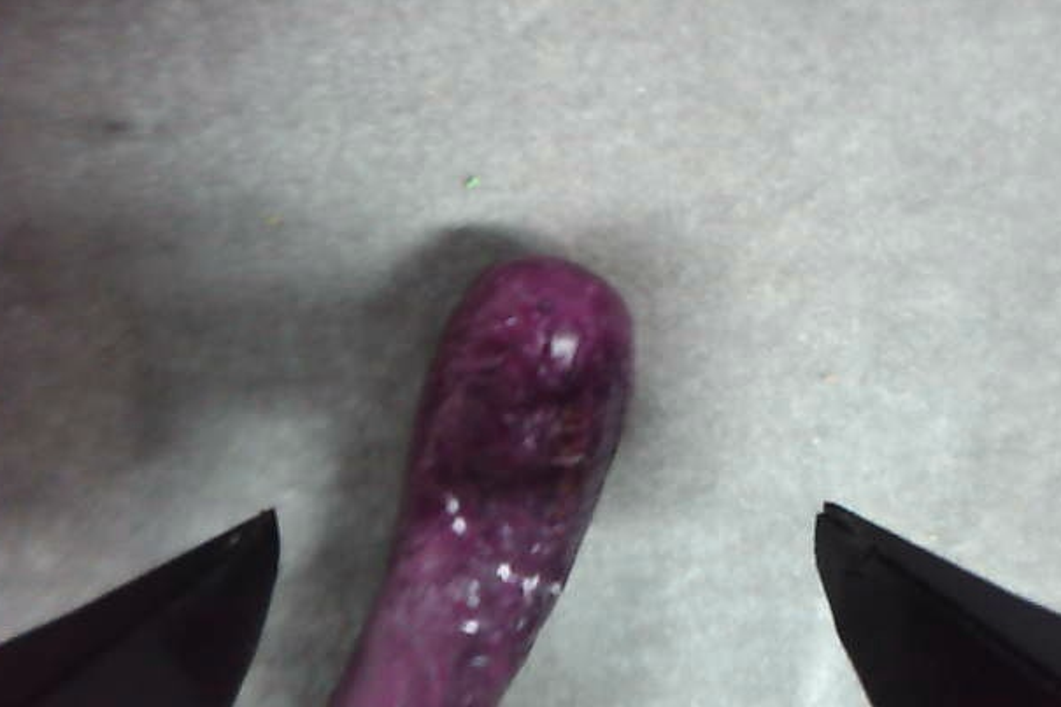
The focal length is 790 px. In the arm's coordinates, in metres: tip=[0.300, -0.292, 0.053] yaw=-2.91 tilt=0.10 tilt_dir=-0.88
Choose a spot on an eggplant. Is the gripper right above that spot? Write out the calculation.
Eggplant: pixel (502, 530)
Where the gripper would land: (552, 501)
Error right in the picture ~ -0.010 m
Error up in the picture ~ -0.006 m
Picture right, in the arm's axes = (cos(yaw), sin(yaw)) = (cos(-2.91), sin(-2.91)) = (-0.973, -0.230)
Picture up, in the arm's axes = (-sin(yaw), cos(yaw)) = (0.230, -0.973)
Move = error right * picture right + error up * picture up = -0.010 * (-0.973, -0.230) + (-0.006) * (0.230, -0.973) = (0.008, 0.008) m
Target = tip + move = (0.300, -0.292) + (0.008, 0.008) = (0.308, -0.284) m
Distance to move = sqrt(0.008**2 + 0.008**2) = 0.011 m
Lined up (within 0.02 m)? 0.011 < 0.02, so yes
